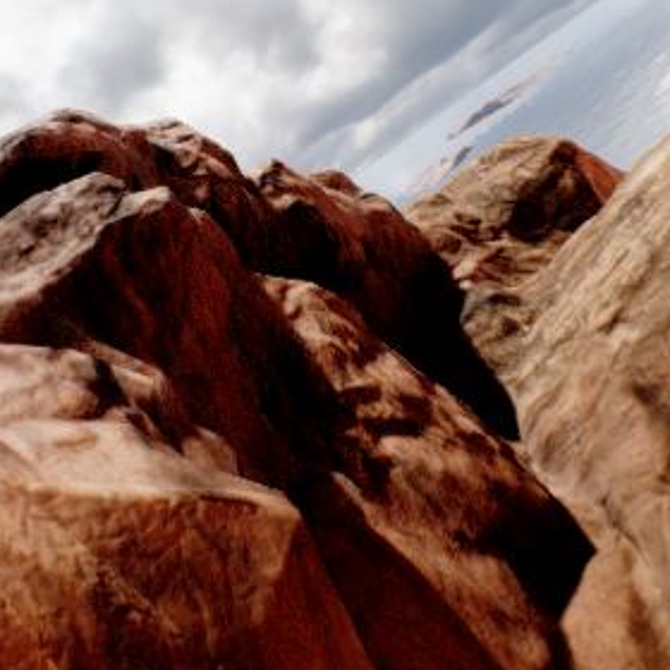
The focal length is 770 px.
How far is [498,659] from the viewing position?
8.57 metres

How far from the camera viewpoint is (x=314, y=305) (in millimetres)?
15053

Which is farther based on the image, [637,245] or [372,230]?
[372,230]

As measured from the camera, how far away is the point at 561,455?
1409 centimetres

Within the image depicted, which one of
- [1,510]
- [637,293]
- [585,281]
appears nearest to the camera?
[1,510]

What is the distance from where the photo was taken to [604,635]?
949 cm

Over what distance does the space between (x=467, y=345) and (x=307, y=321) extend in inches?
269

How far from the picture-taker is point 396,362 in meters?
14.2

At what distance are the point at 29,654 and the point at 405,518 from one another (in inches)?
346

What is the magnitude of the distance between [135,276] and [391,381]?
195 inches

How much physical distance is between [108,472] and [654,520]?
8665mm

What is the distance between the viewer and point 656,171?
53.5ft

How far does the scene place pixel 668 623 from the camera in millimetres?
9573

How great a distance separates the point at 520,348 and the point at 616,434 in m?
6.22

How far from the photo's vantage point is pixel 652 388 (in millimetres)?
12295

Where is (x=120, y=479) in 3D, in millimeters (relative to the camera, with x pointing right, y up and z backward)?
(-907, -567, -3331)

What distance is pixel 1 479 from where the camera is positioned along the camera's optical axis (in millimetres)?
2721

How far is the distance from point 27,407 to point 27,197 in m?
10.3

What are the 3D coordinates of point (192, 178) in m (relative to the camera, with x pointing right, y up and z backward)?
(-3.53, 3.94, -18.24)

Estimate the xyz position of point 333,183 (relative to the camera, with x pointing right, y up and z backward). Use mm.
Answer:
(-102, 5861, -28184)

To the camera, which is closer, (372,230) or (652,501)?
(652,501)

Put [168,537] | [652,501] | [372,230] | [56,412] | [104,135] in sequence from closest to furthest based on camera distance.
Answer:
[168,537]
[56,412]
[652,501]
[104,135]
[372,230]

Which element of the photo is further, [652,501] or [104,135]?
[104,135]
